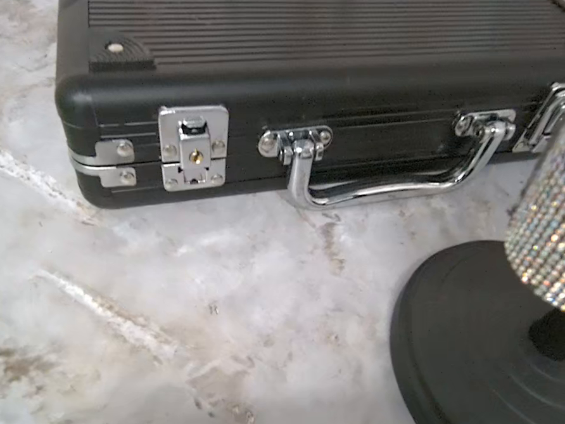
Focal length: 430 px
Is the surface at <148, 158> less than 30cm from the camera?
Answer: Yes.
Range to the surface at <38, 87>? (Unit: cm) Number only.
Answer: 26.0
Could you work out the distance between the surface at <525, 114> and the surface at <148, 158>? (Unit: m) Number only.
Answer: 0.192
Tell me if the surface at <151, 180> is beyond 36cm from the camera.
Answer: No.
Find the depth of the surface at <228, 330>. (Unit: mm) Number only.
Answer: 173
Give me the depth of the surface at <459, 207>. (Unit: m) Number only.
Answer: 0.241
